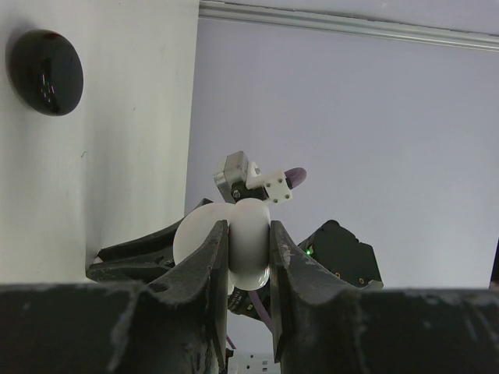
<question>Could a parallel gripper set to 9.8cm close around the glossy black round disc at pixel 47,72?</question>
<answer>Yes</answer>
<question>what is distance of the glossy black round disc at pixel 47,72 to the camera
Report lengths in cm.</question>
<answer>The camera is 16.6cm from the glossy black round disc at pixel 47,72.</answer>
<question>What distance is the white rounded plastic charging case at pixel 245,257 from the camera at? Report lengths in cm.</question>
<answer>About 13.8cm.</answer>
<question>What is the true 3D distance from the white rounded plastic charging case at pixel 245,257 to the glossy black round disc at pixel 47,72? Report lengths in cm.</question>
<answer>Roughly 14.9cm in a straight line.</answer>
